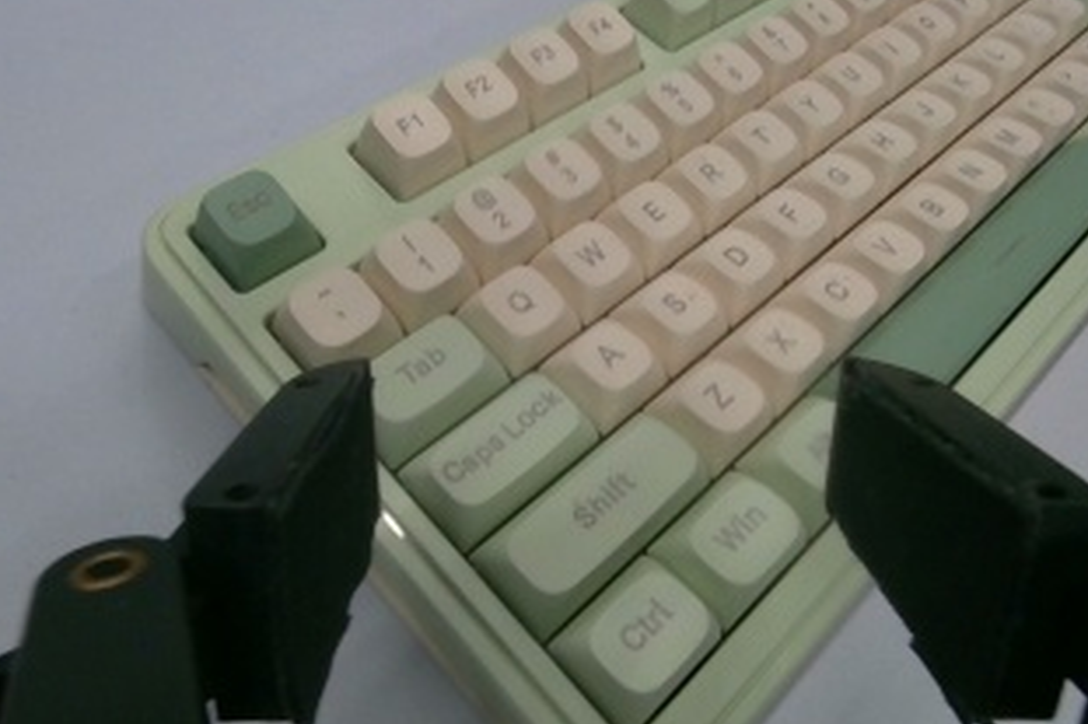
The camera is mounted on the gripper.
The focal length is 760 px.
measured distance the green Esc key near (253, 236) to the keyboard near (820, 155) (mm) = 131
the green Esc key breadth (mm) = 19
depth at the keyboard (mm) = 182
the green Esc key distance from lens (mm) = 139
